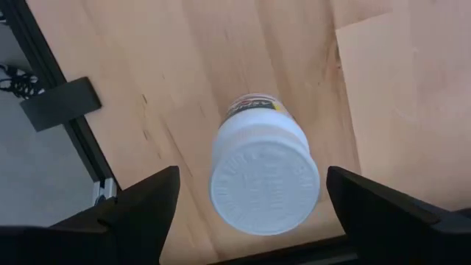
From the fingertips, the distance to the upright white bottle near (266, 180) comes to 21 millimeters.
